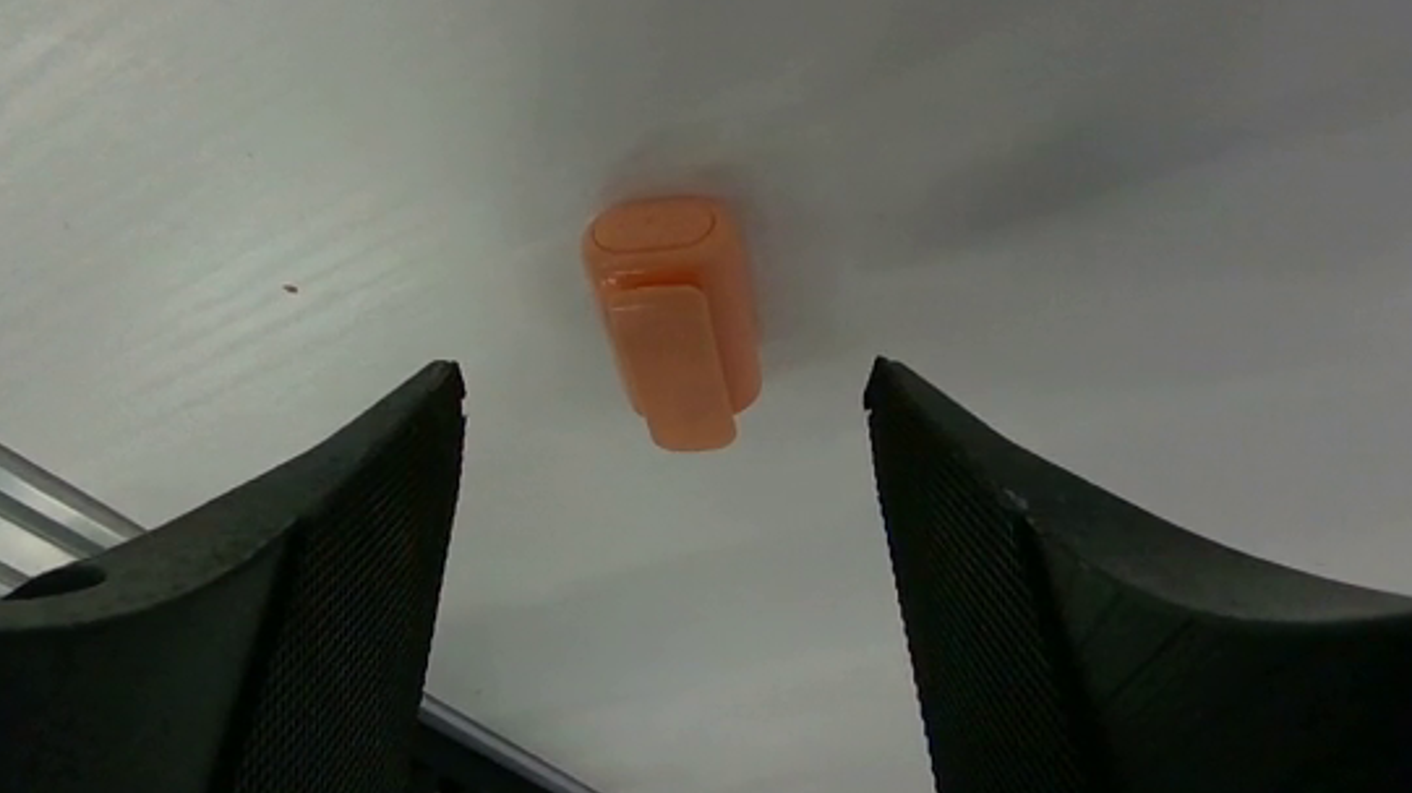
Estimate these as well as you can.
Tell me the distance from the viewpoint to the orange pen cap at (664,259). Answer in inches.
6.0 in
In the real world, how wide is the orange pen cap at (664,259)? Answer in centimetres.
2.3 cm
